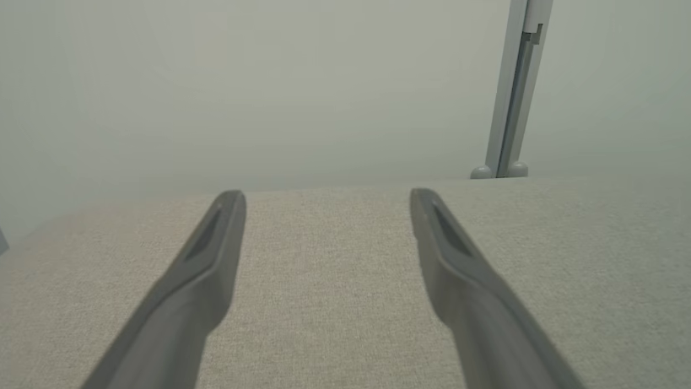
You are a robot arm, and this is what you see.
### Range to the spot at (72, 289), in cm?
34.5

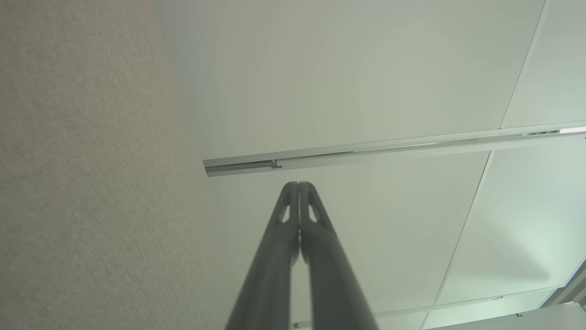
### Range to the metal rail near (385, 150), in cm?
74.5

